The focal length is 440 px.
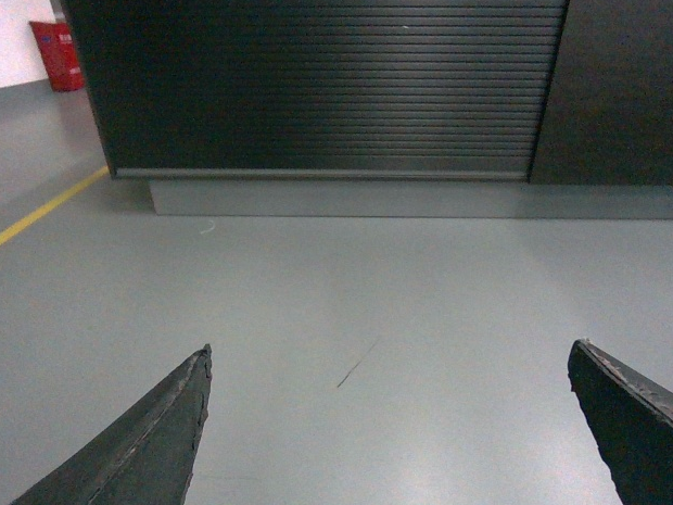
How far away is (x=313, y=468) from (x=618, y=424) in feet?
2.367

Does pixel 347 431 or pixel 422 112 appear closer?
pixel 347 431

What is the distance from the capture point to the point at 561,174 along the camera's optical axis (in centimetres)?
132.8

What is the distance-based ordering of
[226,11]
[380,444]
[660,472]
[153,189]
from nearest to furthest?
[660,472]
[380,444]
[226,11]
[153,189]

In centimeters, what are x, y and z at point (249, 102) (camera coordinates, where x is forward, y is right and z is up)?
(130.4, -25.7, 44.3)

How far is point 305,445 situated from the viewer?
29.66 inches

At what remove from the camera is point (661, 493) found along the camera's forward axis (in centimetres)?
7.0

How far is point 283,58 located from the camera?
1.233 m

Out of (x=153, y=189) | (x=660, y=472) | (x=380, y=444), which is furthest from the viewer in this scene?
(x=153, y=189)

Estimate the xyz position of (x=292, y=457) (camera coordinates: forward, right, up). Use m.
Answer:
(0.734, -0.074, -0.350)

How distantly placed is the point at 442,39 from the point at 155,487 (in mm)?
1309

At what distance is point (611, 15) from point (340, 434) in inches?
48.03

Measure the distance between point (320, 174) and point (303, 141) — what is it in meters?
0.115

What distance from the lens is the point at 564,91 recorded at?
121.5cm

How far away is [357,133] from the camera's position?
1.324 metres

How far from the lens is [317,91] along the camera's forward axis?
1.273 meters

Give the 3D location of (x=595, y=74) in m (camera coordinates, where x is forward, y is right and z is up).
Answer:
(1.187, 0.710, 0.489)

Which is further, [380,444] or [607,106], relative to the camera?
[607,106]

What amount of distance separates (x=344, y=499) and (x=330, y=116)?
1014 millimetres

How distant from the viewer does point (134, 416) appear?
0.252ft

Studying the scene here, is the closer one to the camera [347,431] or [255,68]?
[347,431]

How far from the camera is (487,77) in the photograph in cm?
122.4

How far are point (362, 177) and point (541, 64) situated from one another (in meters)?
0.592
